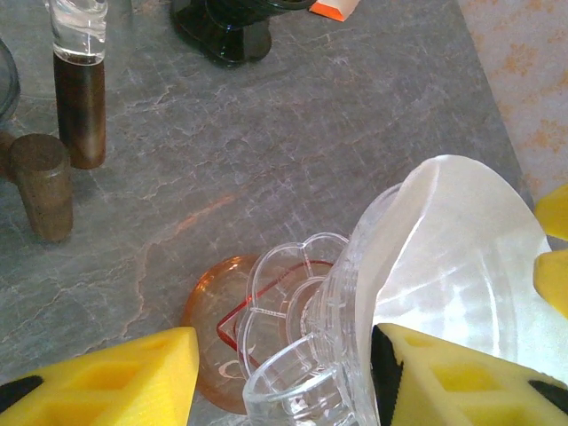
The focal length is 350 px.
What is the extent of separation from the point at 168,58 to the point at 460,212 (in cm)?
24.5

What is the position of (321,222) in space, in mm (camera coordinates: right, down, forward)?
(38, 8, 315)

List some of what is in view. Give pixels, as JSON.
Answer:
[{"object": "dripper", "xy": [293, 303]}]

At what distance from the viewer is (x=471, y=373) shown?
7.0 cm

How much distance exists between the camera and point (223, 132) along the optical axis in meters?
0.28

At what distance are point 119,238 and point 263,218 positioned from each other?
10.9 centimetres

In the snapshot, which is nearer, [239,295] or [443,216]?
[443,216]

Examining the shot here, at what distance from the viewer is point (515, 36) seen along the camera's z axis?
60.0 centimetres

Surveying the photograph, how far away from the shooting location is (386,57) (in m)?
0.44

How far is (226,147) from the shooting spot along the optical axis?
28.3 cm

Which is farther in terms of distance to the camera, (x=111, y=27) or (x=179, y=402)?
(x=111, y=27)

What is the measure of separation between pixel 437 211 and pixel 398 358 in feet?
0.24

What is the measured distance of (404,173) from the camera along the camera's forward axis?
399mm

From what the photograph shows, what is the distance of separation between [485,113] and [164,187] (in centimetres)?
53.5

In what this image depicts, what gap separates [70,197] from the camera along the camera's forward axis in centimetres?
16.2

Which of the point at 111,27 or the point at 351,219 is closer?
the point at 111,27

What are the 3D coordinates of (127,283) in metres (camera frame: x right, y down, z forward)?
(-0.096, 0.044, 0.218)

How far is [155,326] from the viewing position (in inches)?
8.70
